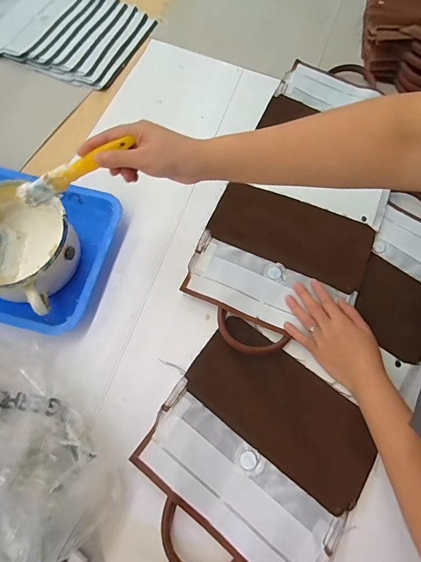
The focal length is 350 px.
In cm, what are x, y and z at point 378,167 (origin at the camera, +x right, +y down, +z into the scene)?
(15.5, -10.4, 30.9)

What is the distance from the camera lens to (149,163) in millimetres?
357

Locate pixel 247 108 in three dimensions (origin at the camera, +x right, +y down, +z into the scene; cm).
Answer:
(7.4, -34.7, 66.8)

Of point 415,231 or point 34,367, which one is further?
point 415,231

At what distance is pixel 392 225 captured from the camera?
547 mm

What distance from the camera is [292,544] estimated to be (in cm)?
41.1

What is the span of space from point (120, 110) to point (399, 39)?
544 mm

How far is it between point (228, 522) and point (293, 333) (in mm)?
231

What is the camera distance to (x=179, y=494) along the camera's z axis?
423mm

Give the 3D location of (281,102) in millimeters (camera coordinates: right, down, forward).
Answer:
(137, -345, 642)

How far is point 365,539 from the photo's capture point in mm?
430

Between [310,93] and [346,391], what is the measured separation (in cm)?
54.1

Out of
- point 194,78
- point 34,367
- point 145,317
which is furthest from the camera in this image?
point 194,78

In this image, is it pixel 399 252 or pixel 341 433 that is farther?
pixel 399 252

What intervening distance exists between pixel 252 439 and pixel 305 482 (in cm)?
7.4

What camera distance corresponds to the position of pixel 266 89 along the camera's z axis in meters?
0.673

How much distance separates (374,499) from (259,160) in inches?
16.61

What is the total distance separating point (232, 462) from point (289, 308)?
0.207 m

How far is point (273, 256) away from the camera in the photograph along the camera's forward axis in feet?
1.743

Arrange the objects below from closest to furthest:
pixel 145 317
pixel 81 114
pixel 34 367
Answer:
pixel 34 367, pixel 145 317, pixel 81 114

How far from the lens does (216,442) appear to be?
446 millimetres

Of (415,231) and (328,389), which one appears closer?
(328,389)

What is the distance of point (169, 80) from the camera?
0.675 metres
